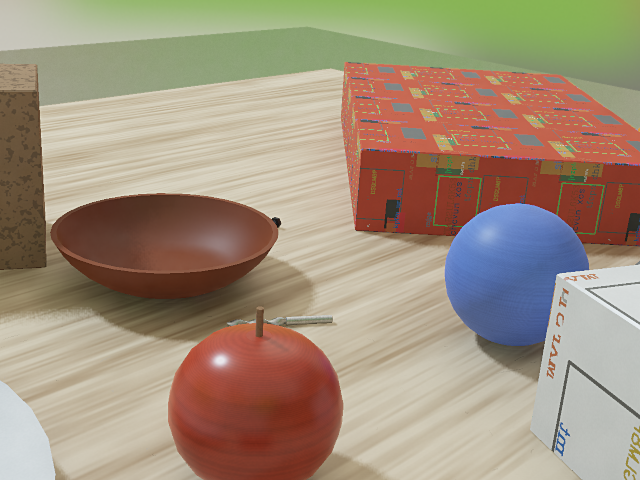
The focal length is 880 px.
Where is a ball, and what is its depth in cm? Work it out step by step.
Pixel: (510, 271)
Endpoints: (474, 330), (547, 211)
Size in pixels = √((547 − 474)² + (330 − 211)²) = 140 px
Physical size ≈ 6.4 cm
Distance from the camera = focal length × physical size ÷ size in pixels = 880 × 6.4 ÷ 140 = 40.2 cm
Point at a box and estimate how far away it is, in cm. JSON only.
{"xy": [485, 151], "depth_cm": 54.5}
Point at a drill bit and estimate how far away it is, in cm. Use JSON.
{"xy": [289, 320], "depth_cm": 42.3}
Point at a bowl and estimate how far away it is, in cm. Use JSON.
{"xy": [164, 243], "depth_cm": 49.8}
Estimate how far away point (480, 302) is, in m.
0.392
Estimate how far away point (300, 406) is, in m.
0.280
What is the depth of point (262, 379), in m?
0.279
